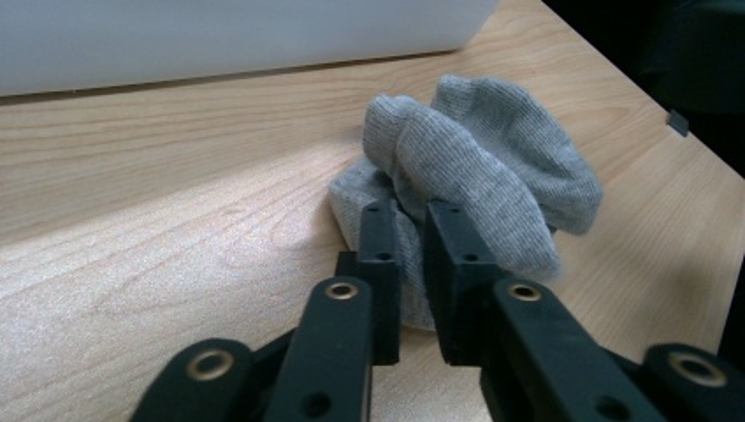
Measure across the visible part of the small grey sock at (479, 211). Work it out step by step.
Physical span ≈ 7.3 cm
Opposite edges: (367, 110), (555, 279)
Apparent span = √((555 - 367)² + (279 - 110)²) = 253 px
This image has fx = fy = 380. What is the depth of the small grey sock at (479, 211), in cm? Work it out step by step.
Distance = focal length · physical span / apparent span = 380 · 7.3 / 253 = 11.0 cm
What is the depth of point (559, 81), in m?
0.303
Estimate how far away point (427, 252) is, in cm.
9.4
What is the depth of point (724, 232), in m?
0.273
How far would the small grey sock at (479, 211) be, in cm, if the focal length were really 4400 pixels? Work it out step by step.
Distance = focal length · physical span / apparent span = 4400 · 7.3 / 253 = 127.0 cm
